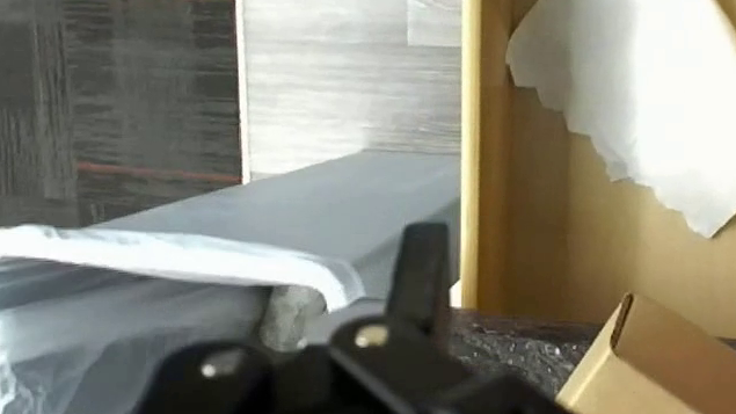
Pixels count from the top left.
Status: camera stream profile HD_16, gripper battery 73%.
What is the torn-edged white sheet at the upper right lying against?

It is lying against a tan, cardboard-like surface.

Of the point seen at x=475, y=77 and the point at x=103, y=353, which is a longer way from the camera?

the point at x=103, y=353

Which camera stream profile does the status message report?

The camera stream profile is HD_16.

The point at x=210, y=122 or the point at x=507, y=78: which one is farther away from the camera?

the point at x=210, y=122

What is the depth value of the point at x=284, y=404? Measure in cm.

11.4 cm

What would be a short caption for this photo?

Gripper above packing materials

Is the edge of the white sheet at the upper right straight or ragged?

Its lower left edge is ragged.

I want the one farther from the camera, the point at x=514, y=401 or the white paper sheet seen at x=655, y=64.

the white paper sheet seen at x=655, y=64

